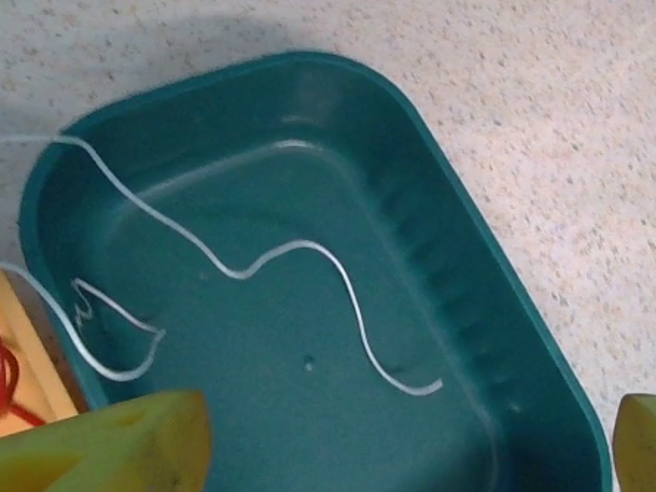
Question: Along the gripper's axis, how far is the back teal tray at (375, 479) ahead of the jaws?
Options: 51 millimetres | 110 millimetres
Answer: 110 millimetres

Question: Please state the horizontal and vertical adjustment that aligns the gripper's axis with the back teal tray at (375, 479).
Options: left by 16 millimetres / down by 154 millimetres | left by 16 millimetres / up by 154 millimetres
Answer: left by 16 millimetres / down by 154 millimetres

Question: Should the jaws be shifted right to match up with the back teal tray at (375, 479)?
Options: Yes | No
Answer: No

